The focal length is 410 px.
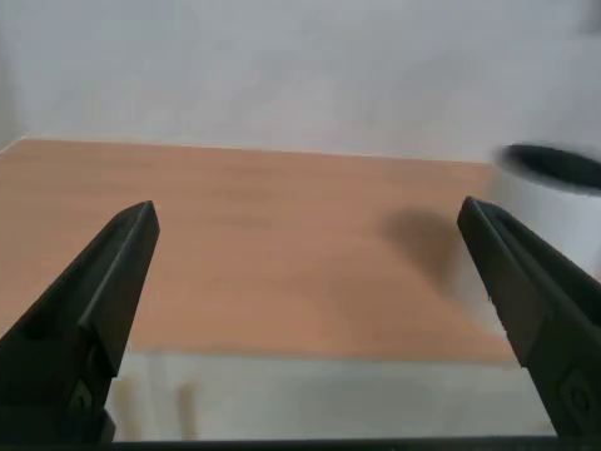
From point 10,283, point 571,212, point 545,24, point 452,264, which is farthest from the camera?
point 545,24

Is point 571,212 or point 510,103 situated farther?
point 510,103

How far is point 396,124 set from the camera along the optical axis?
37.63 inches

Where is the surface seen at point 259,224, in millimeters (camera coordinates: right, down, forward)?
(-68, -1, 666)

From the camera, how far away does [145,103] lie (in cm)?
90.2

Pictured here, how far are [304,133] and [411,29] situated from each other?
12.10 inches

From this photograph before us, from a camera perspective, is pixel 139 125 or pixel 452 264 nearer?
pixel 452 264

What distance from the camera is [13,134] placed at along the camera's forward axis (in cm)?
84.4

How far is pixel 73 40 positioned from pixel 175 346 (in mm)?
732

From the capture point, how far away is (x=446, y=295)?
1.818 ft

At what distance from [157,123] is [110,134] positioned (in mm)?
117

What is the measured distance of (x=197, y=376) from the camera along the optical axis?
1.605ft

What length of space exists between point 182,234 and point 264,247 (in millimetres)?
131

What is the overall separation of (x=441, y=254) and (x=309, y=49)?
510mm

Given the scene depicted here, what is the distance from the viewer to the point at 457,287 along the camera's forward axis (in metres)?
0.553

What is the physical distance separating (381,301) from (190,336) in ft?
0.796

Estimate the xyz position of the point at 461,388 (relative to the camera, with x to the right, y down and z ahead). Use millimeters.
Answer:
(207, 211, 529)

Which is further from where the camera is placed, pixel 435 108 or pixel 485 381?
pixel 435 108

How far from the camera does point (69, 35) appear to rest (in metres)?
0.823

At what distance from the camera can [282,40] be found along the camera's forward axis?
2.779ft

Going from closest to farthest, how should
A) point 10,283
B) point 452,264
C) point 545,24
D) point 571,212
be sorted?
point 571,212
point 10,283
point 452,264
point 545,24

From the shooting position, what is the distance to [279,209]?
2.339ft

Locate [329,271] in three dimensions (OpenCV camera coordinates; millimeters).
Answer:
(40, 65, 576)
